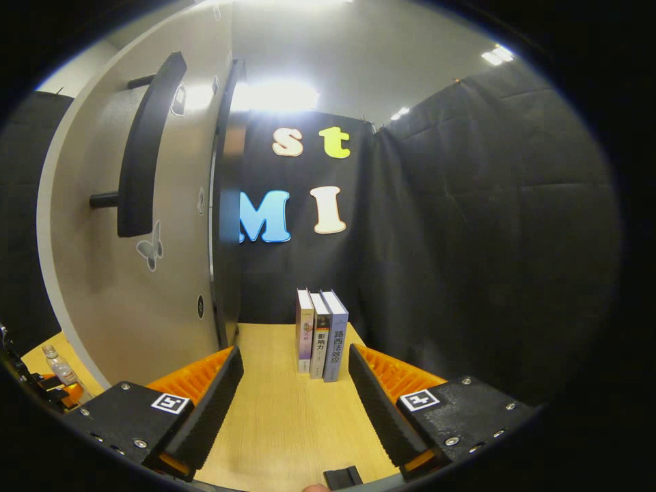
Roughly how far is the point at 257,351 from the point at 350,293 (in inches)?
26.33

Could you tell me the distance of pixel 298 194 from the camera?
3.661ft

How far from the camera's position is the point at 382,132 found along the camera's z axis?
1224 millimetres

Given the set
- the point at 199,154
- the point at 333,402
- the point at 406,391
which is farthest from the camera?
the point at 333,402

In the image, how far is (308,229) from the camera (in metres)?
1.108

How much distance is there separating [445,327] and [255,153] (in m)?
1.312

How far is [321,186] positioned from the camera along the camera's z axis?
1.160m

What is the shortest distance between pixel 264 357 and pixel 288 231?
2.314ft

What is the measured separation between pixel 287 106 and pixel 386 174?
2.828ft

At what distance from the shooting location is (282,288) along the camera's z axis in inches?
40.89

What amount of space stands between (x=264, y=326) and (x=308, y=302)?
35.0 cm

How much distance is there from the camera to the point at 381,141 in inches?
47.46

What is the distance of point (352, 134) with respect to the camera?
1286 mm

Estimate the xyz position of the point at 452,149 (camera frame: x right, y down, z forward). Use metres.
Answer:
(0.527, -0.441, 0.710)

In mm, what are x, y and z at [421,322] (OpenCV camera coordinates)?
(403, 350, 801)

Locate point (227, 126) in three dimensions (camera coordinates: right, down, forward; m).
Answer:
(-0.186, -0.272, 0.336)

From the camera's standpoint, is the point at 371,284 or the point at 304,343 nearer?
the point at 304,343

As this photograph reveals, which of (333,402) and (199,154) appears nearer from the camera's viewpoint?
(199,154)

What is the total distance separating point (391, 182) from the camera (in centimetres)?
112.5

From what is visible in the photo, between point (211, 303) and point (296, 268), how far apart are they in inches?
27.46

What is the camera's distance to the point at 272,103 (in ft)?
3.861

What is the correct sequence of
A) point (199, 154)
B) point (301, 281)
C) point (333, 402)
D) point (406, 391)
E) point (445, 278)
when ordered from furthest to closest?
1. point (301, 281)
2. point (445, 278)
3. point (333, 402)
4. point (199, 154)
5. point (406, 391)
